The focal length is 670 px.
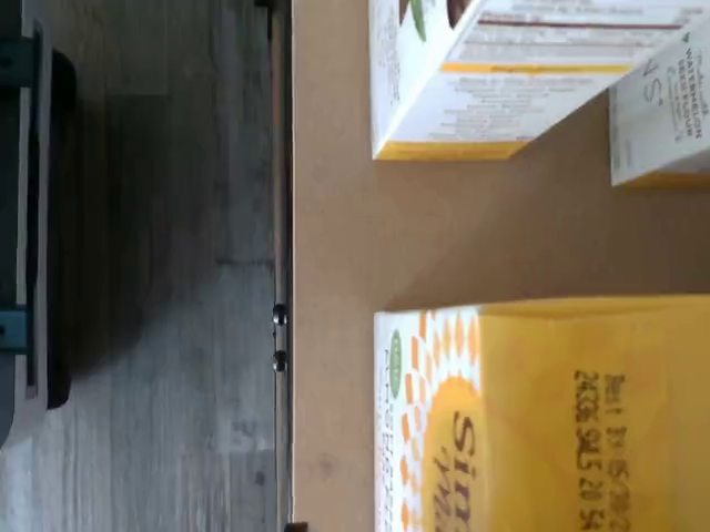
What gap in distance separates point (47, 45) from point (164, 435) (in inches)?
20.15

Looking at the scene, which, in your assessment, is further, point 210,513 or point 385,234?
point 210,513

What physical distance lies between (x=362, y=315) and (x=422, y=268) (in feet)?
0.094

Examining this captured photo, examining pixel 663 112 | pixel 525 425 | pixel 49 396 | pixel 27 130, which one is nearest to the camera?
pixel 525 425

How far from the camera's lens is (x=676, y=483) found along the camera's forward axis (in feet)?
0.382

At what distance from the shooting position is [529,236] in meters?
0.258

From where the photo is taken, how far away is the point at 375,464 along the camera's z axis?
241 mm

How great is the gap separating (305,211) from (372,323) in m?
0.048

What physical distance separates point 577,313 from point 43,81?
69.5 cm

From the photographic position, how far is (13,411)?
0.600 meters

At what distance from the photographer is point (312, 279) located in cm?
24.5

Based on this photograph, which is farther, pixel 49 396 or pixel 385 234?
pixel 49 396

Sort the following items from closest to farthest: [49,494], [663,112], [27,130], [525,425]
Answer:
[525,425] → [663,112] → [27,130] → [49,494]

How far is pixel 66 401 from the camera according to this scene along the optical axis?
91.0 cm

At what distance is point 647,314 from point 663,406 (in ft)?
0.053

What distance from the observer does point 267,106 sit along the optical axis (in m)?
0.981

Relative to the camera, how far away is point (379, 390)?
0.740 feet

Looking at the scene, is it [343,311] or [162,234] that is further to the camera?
[162,234]

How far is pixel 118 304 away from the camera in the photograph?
3.043ft

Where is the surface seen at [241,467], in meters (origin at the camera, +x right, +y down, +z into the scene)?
(-0.171, 0.263, 0.932)

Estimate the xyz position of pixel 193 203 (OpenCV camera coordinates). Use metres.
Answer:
(-0.243, -0.106, 0.953)

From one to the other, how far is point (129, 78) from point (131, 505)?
0.593 m

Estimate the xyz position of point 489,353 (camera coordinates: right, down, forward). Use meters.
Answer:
(0.022, 0.013, 0.115)
